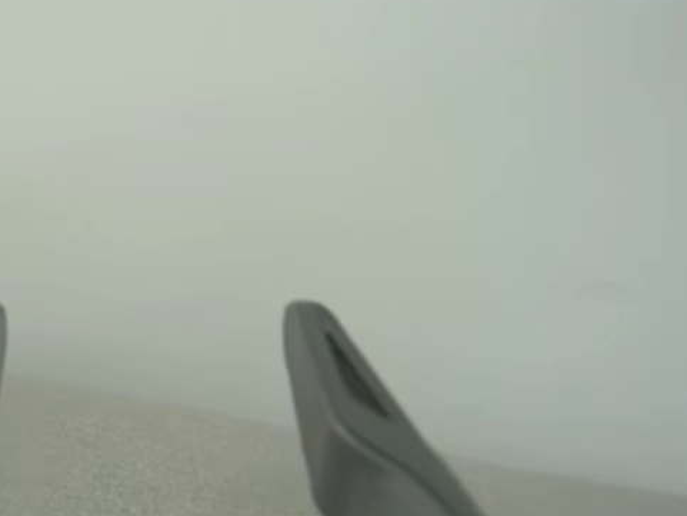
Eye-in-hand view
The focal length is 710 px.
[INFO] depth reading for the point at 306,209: 593 mm.
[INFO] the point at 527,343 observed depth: 627 mm.
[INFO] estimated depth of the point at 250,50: 553 mm.
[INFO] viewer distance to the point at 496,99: 566 mm.
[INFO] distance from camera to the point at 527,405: 644 mm.
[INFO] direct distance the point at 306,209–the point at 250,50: 135 mm.
